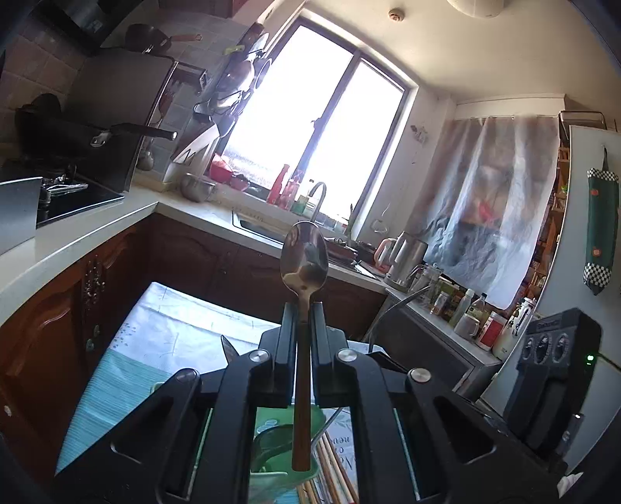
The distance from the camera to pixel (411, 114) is 5.5 ft.
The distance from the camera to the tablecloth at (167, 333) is 1.2 ft.
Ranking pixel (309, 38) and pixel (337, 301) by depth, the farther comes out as pixel (309, 38).
